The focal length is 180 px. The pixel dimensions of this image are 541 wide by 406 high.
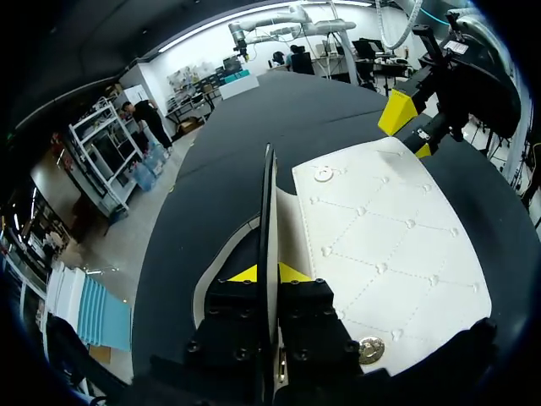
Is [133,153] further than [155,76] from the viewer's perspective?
No

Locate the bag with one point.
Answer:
(269,204)

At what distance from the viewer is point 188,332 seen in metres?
0.149

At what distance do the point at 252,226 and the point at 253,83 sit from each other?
4.475ft

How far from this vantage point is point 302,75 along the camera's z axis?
1.058 m

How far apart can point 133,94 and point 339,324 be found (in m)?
5.338

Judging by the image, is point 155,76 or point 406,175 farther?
point 155,76

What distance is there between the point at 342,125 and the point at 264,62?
16.997 feet

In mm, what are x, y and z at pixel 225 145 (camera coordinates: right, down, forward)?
(-125, -155, 468)

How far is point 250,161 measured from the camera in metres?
0.357

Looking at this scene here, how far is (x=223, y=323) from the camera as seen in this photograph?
6.5 cm

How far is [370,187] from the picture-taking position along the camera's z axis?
15.2 centimetres

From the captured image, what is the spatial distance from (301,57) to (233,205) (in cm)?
433.6

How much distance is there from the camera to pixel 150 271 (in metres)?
0.232

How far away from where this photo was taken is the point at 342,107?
0.426 m

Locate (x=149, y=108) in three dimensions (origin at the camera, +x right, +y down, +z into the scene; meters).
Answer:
(-2.429, -1.848, 2.621)

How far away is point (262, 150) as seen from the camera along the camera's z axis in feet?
1.227

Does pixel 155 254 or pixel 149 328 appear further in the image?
pixel 155 254
